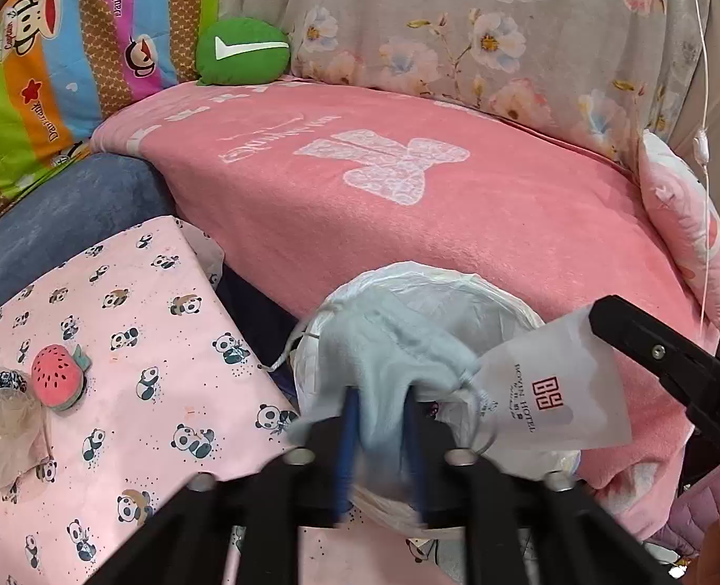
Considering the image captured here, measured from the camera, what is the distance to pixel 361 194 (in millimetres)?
386

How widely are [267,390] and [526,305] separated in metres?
0.268

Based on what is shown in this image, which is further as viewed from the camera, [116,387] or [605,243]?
[605,243]

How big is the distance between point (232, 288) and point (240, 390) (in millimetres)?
429

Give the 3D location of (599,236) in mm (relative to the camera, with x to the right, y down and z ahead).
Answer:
(365, -92, 392)

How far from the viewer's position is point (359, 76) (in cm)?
92.7

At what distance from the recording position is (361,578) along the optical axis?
5.79 inches

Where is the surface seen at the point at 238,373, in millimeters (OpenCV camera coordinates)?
(-103, 66, 252)

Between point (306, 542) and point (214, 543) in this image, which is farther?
point (306, 542)

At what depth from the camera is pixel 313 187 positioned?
39.7cm

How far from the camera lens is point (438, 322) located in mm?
366

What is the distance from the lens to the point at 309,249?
438 millimetres

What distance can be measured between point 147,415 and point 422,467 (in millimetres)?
244

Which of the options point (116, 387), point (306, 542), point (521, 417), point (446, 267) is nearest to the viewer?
point (521, 417)

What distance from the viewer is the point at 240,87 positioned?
836 mm

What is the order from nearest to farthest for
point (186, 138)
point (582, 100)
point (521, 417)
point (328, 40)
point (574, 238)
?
1. point (521, 417)
2. point (574, 238)
3. point (186, 138)
4. point (582, 100)
5. point (328, 40)

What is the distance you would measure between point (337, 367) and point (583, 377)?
4.47 inches

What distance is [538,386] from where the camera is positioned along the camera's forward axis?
5.49 inches

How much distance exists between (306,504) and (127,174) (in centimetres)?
78.9

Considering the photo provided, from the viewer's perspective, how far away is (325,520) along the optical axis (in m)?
0.064

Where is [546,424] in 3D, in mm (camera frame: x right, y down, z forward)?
(93, 65, 133)

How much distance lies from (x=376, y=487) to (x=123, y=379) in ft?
0.829

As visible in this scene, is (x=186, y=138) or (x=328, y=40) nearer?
(x=186, y=138)
